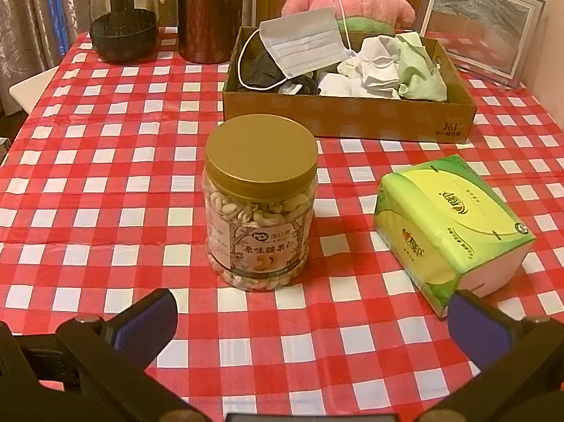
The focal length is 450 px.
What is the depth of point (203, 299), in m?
0.396
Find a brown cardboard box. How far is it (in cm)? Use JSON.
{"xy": [438, 128], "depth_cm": 58.4}
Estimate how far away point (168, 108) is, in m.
0.610
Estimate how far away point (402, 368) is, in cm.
35.5
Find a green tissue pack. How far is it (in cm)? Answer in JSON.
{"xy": [450, 224], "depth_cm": 37.2}
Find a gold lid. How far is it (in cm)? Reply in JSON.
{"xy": [261, 152], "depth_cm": 35.1}
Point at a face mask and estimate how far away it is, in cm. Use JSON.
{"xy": [304, 45], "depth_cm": 62.8}
